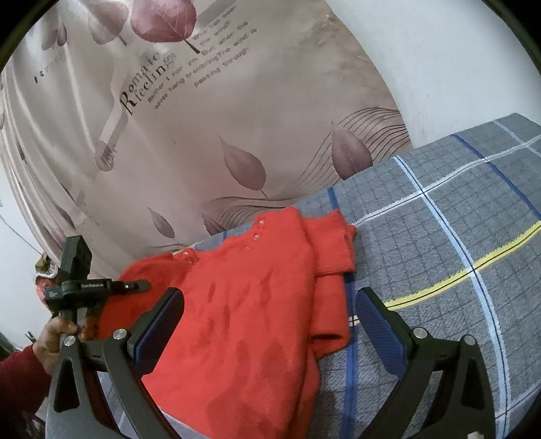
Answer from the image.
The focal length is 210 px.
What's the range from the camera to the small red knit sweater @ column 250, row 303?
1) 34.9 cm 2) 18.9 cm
2
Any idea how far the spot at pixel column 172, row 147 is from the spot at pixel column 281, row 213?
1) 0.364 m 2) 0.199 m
2
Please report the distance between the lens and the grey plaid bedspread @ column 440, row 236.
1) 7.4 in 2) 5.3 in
2
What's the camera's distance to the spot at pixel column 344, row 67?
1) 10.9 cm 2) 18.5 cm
2
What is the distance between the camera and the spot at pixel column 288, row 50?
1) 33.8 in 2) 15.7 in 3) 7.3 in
3
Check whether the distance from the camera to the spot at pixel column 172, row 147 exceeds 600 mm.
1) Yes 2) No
2
